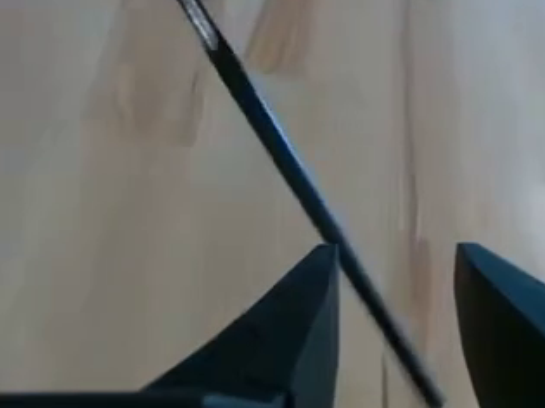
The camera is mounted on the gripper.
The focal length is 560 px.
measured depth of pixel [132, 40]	239 mm
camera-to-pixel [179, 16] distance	251 mm
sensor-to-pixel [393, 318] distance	230 mm
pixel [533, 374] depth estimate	69 mm
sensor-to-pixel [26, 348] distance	186 mm
